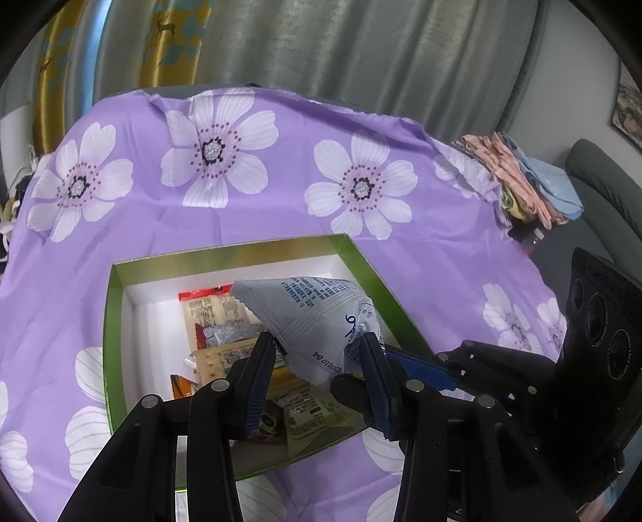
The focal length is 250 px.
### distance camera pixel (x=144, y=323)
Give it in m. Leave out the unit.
0.215

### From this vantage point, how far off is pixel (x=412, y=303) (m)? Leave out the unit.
0.341

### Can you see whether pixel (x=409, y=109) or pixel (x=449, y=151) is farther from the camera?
pixel (x=409, y=109)

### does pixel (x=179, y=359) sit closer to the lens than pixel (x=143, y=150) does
yes

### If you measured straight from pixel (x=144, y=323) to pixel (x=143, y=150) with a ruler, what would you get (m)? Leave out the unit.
0.317

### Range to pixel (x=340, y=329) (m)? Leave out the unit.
0.104

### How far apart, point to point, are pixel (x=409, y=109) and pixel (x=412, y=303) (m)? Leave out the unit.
0.903

